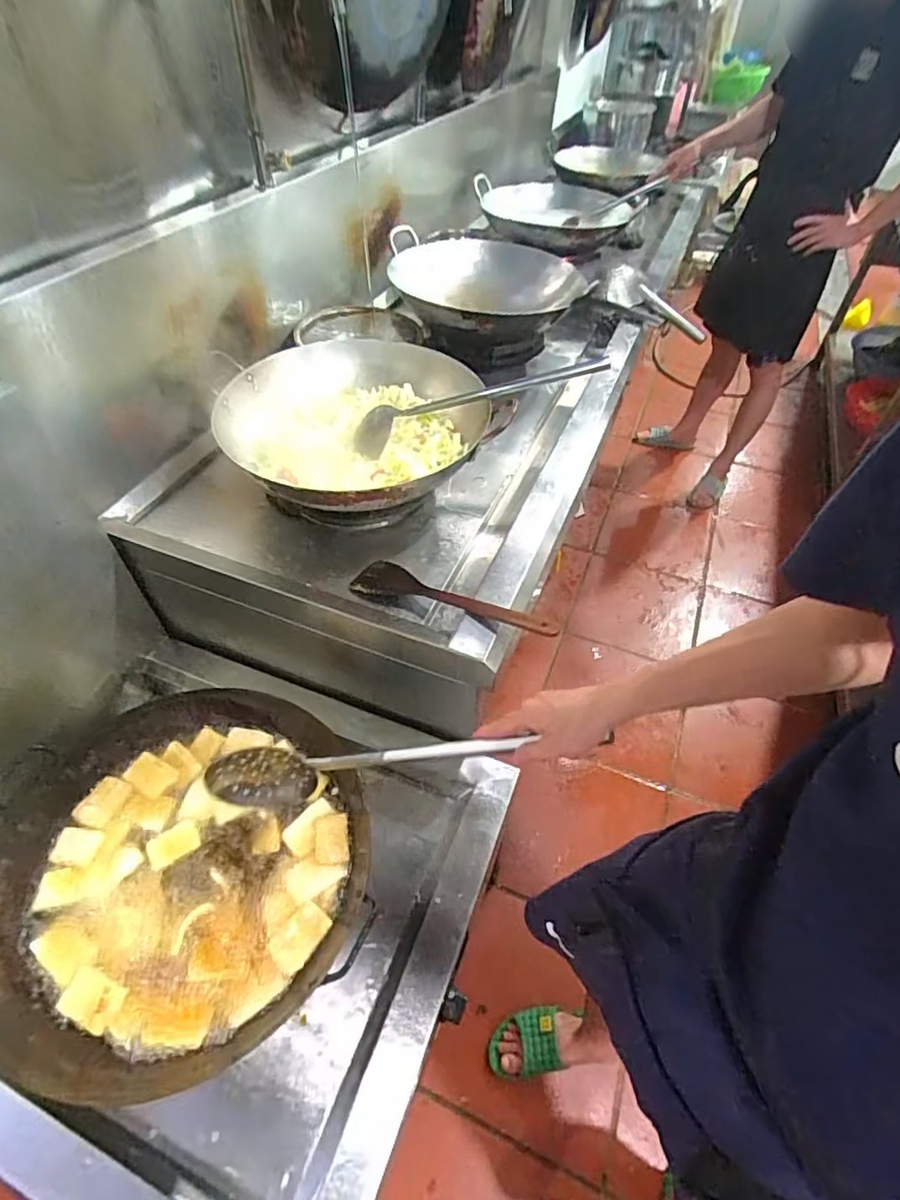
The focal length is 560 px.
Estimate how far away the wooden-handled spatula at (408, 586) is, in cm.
87.8
